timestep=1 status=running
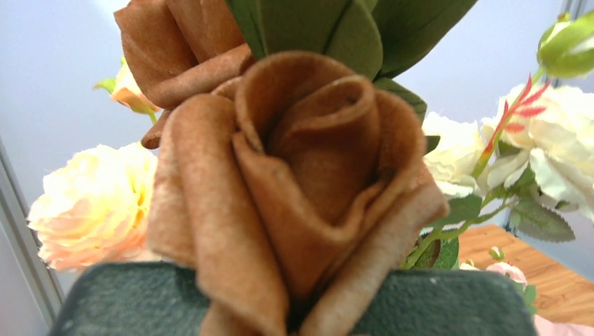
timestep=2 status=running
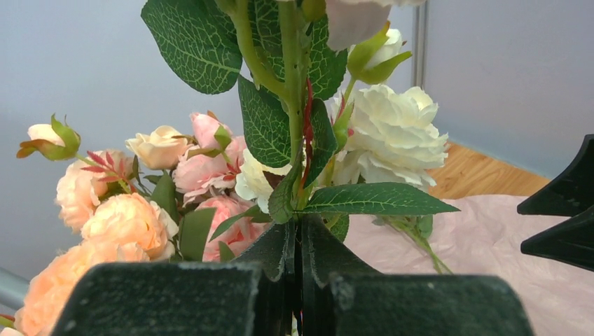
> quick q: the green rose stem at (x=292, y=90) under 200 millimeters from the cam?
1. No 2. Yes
2
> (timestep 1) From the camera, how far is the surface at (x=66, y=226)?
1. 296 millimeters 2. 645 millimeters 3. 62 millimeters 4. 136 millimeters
4
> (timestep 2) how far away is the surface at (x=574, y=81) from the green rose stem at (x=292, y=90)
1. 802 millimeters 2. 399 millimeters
1
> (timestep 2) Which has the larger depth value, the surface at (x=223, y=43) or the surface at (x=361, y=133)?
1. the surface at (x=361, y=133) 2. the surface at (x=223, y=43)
1
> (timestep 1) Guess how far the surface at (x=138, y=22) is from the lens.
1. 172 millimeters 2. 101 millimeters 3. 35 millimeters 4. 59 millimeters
2
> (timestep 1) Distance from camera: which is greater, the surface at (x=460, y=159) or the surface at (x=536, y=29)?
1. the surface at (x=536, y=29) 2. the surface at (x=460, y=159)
1
